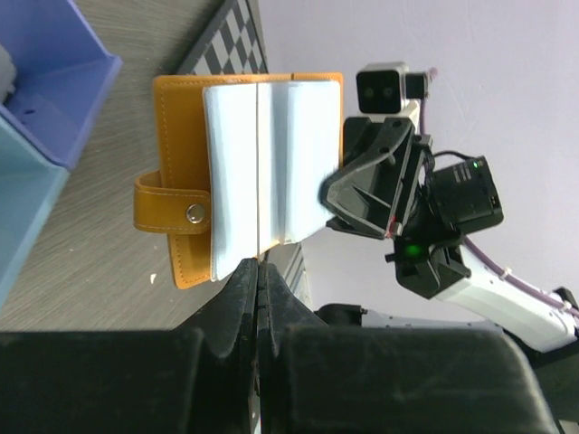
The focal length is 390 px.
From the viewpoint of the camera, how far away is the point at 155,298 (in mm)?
340

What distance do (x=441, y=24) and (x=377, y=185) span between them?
1.746 feet

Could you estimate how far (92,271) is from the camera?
268 millimetres

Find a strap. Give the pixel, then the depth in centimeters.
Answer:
(169, 211), 17.7 centimeters

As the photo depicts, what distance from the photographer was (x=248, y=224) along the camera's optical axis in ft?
0.688

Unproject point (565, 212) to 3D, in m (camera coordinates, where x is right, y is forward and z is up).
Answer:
(0.527, 0.779, 0.008)

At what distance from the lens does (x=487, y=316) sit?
481 mm

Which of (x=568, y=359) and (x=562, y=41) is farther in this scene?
(x=562, y=41)

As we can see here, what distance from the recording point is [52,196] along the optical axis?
0.146 metres

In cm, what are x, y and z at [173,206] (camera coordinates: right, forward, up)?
(-5.4, 17.8, 0.5)

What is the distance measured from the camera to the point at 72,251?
0.826 ft

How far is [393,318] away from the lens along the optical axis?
1.976 feet

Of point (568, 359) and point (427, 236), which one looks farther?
point (568, 359)

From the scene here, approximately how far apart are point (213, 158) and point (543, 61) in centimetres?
74.2

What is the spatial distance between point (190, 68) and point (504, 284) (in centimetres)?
42.3

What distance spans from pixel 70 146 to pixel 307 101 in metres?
0.132

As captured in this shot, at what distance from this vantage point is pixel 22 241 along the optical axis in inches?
5.22

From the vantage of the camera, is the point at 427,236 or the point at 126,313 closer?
the point at 126,313
